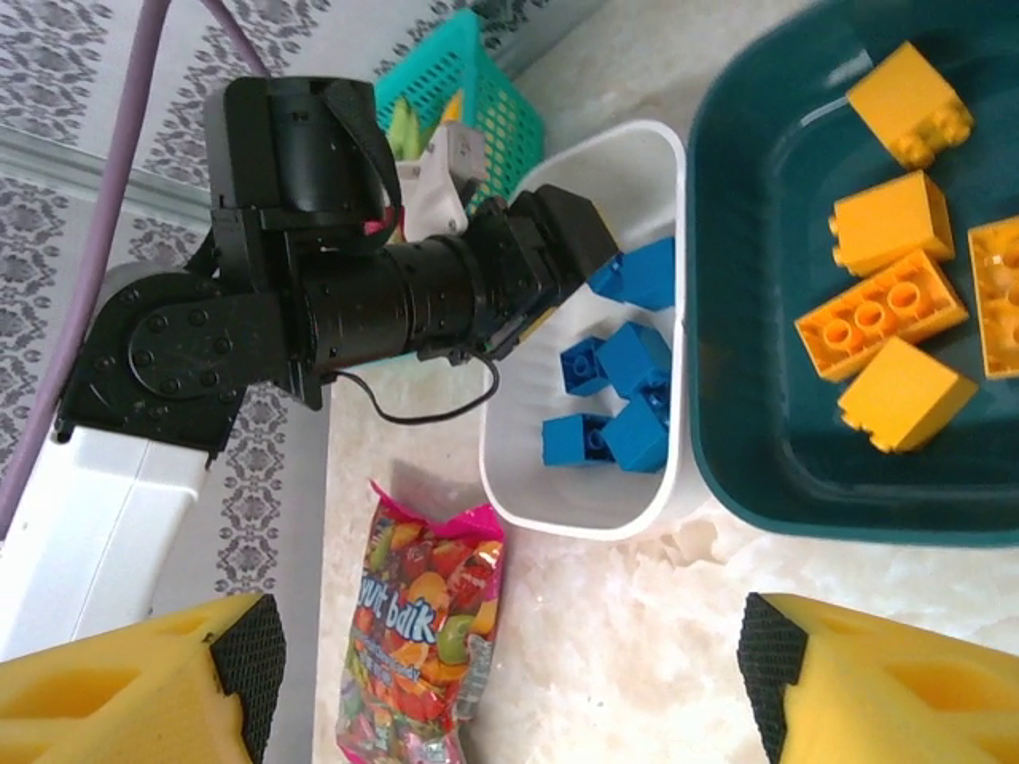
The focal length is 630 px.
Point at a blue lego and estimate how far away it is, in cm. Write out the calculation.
Pixel: (570, 438)
Endpoints: (575, 414), (578, 465)
Apparent size = sqrt((578 - 575)^2 + (465 - 414)^2) = 51 px
Real size ≈ 3.3 cm
Depth = focal length * real size / apparent size = 630 * 3.3 / 51 = 40.8 cm
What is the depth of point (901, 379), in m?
0.269
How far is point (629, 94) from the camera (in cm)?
46.7
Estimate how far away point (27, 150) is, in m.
0.661
